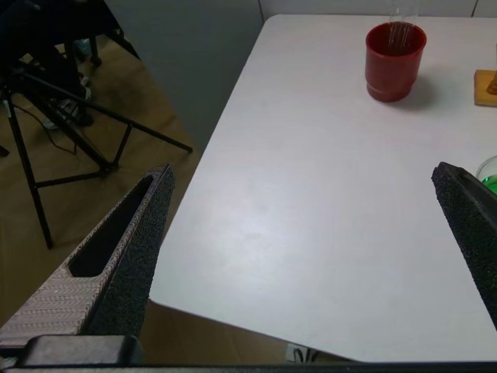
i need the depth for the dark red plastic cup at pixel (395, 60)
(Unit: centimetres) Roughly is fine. Around 45 centimetres.
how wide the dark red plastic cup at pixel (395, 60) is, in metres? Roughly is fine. Around 0.08 metres.
